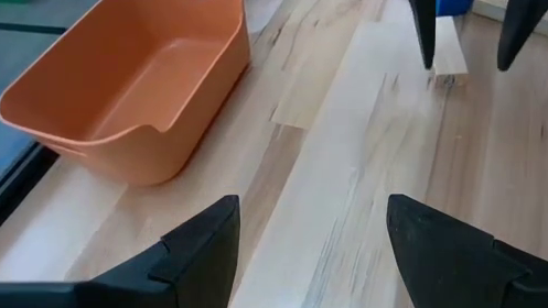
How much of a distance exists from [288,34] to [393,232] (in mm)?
315

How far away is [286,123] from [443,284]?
0.239m

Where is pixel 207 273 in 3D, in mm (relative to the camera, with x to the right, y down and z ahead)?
(-14, 25, 74)

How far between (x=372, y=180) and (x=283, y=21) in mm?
224

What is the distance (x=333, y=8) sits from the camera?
1.273ft

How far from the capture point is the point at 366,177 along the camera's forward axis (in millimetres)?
260

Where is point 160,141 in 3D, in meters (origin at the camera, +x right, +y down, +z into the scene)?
(-0.081, -0.009, 0.256)

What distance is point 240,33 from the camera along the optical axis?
318 mm

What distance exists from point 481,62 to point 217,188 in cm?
24.6

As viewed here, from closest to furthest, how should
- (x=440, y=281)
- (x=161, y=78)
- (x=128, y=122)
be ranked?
(x=440, y=281) < (x=128, y=122) < (x=161, y=78)

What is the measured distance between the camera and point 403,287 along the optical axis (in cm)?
21.3

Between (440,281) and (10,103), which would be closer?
(440,281)

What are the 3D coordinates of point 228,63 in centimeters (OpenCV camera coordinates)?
(-4.0, -8.1, 31.7)

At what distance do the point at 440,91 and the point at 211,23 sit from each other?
0.229 meters

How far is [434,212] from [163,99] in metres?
0.313

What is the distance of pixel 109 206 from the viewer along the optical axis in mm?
298

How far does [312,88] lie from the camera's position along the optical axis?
1.066 ft

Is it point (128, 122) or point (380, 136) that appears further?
point (128, 122)

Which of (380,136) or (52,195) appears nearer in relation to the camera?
(380,136)

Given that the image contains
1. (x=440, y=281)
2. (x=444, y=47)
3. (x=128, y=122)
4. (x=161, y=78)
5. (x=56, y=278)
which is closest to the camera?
(x=440, y=281)

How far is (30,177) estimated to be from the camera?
32.7cm

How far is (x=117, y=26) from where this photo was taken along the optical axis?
0.359 metres

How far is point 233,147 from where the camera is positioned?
0.999ft
